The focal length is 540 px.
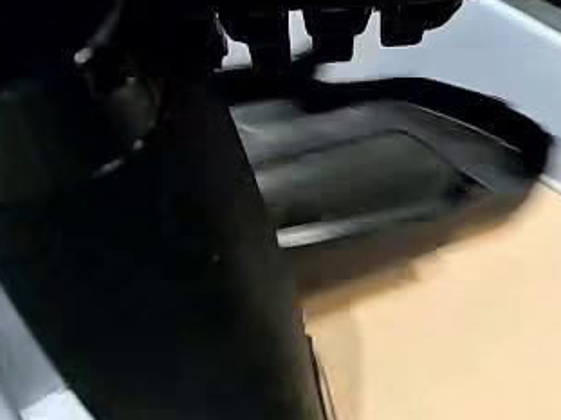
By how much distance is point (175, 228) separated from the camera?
0.064 meters

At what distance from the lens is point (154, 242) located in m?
0.063

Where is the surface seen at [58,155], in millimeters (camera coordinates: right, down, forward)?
(-23, -6, 56)

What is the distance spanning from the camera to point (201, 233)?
0.066 meters

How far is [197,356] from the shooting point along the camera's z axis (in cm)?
7.1

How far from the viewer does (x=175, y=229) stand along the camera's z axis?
0.064 metres

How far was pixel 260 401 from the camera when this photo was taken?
0.078m

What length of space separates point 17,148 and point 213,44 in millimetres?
26

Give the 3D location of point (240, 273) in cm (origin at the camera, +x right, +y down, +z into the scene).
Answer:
(-0.5, 0.8, 7.1)

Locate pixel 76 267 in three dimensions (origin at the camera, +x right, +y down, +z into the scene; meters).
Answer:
(-0.023, 0.006, 0.062)

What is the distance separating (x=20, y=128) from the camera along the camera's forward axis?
5.4 cm

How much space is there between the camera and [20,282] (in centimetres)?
6.4

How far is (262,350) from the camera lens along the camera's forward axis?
7.5 cm
